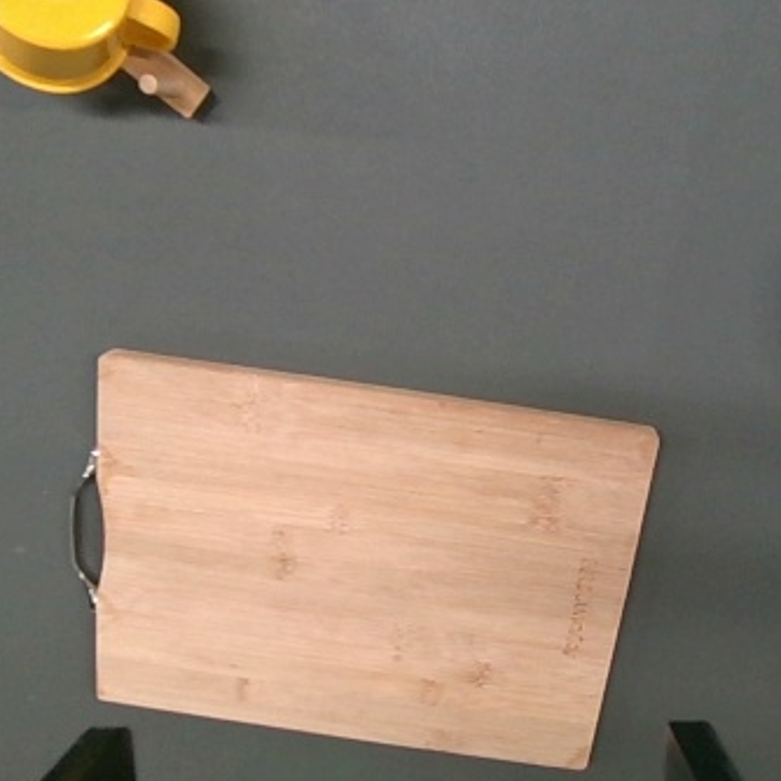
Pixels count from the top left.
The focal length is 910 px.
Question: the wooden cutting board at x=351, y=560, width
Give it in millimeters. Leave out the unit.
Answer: 323

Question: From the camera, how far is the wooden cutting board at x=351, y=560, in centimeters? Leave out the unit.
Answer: 55.8

